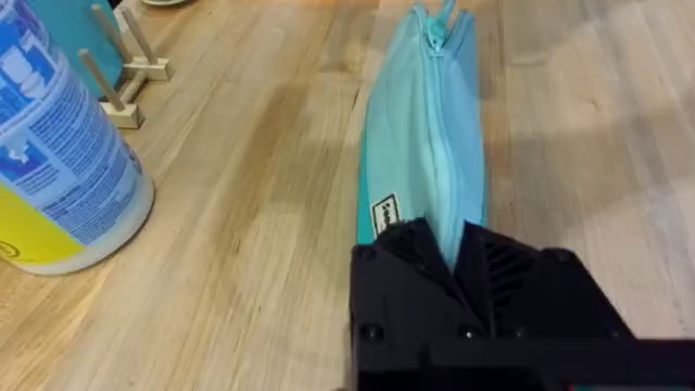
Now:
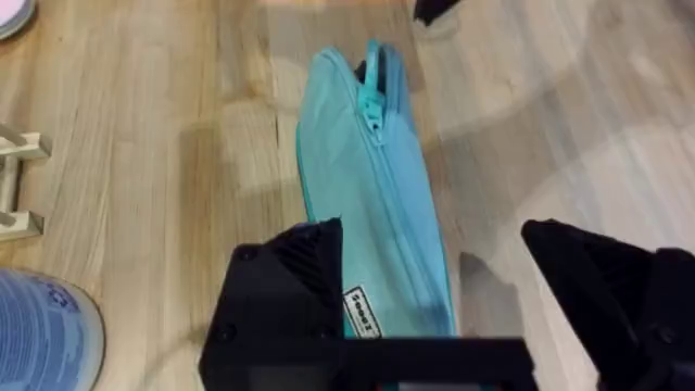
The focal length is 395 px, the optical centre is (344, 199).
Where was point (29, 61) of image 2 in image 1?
[183, 22]
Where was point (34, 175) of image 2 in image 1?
[152, 89]
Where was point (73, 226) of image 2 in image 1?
[163, 129]
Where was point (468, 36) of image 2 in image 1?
[559, 62]
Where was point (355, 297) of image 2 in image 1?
[386, 205]
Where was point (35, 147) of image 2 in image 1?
[161, 67]
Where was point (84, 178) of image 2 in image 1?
[186, 99]
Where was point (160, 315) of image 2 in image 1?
[202, 209]
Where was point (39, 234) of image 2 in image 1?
[136, 128]
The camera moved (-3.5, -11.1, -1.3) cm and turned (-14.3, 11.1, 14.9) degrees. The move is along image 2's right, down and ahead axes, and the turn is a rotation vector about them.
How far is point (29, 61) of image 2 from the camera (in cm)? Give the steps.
Match in image 1: (183, 22)
Lens distortion: small
With the camera's turn undone = (183, 22) rotated by (14.3, -11.1, -14.9) degrees = (-21, -71)
Shift in y = -71 − 61 = -132 px
Pixels from centre = -71 − 199 = -270 px
Depth = (focal length × move down − pixels from centre × move ahead) / shift = (395 × (-11.1) − (-270) × (-1.3)) / (-132) = (-4384.5 − 351) / (-132) = -4735.5 / (-132) = 35.9 cm
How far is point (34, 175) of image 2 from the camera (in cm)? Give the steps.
Match in image 1: (152, 89)
Lens distortion: small
With the camera's turn undone = (152, 89) rotated by (14.3, -11.1, -14.9) degrees = (-24, 29)
Shift in y = 29 − 175 = -146 px
Pixels from centre = 29 − 199 = -170 px
Depth = (focal length × move down − pixels from centre × move ahead) / shift = (395 × (-11.1) − (-170) × (-1.3)) / (-146) = (-4384.5 − 221) / (-146) = -4605.5 / (-146) = 31.5 cm
